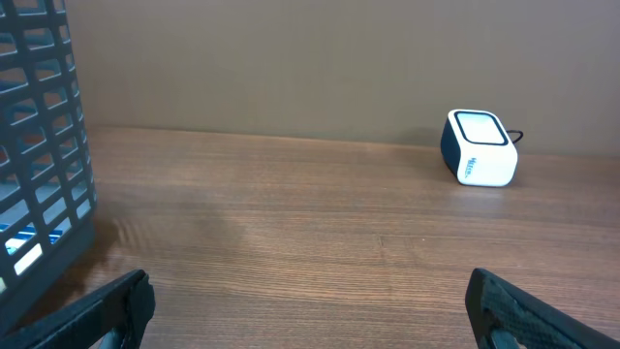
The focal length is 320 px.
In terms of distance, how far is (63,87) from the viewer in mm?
255

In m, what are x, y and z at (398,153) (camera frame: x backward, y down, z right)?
(-0.587, -0.041, 0.163)

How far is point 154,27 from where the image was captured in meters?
0.55

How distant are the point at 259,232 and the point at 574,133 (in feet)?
2.12

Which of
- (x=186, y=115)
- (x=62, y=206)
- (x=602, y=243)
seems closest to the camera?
(x=62, y=206)

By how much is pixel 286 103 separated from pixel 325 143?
0.11m

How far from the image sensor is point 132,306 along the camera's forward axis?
0.09m

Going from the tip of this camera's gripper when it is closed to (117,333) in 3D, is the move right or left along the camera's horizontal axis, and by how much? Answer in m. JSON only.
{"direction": "left", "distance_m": 0.050}

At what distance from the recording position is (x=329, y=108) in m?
0.61

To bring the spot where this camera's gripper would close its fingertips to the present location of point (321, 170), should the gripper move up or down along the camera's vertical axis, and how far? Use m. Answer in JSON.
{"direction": "up", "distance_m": 0.042}

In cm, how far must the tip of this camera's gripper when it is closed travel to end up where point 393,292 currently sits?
24.3

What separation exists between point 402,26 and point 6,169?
1.796 feet

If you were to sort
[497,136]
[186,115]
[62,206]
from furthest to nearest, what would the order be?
[186,115] > [497,136] > [62,206]

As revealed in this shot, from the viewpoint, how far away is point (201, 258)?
1.090 ft

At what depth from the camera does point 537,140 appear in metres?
0.62

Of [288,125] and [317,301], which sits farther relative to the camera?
[288,125]

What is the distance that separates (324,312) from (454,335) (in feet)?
0.38

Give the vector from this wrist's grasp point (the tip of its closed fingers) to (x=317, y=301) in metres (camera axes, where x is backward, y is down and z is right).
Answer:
(-0.201, 0.085, 0.007)

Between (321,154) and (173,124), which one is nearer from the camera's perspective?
(321,154)

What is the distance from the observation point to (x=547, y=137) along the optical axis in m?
0.62

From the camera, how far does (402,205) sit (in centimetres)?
44.1

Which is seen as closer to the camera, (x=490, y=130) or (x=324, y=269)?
(x=324, y=269)

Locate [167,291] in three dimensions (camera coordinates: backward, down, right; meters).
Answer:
(-0.294, 0.109, -0.136)

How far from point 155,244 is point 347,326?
0.22 meters

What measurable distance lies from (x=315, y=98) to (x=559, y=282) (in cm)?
45.7

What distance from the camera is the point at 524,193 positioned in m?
0.49

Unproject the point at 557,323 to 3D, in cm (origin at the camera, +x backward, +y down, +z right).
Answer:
(-6.3, 3.0, 5.0)
